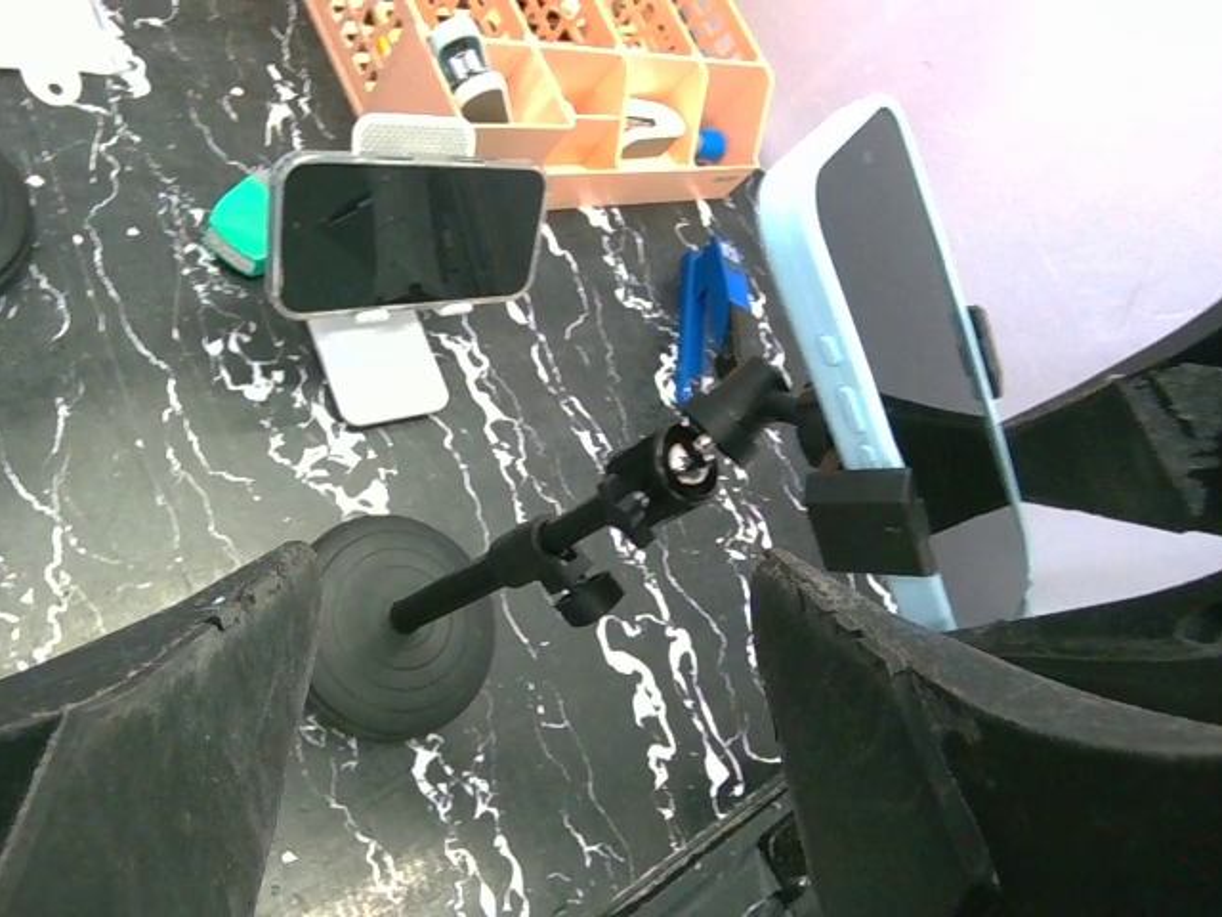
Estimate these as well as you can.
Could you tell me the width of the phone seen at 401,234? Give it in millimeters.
It measures about 71 millimeters.

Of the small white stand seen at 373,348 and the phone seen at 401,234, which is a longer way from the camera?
The small white stand lies farther out.

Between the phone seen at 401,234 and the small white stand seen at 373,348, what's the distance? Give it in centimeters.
Estimated: 8.7 centimeters.

